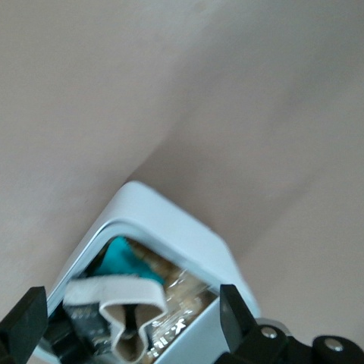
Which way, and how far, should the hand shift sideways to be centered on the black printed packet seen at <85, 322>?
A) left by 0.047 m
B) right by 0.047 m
A) left by 0.047 m
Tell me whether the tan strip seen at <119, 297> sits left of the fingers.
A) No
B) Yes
B) Yes
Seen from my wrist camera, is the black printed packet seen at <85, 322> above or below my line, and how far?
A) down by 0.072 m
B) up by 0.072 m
A) down by 0.072 m
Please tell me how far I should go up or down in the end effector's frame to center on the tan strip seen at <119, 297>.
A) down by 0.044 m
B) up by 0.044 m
A) down by 0.044 m
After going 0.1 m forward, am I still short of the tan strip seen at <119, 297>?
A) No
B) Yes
A) No
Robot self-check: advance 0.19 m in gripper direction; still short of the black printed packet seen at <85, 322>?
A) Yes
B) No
B) No
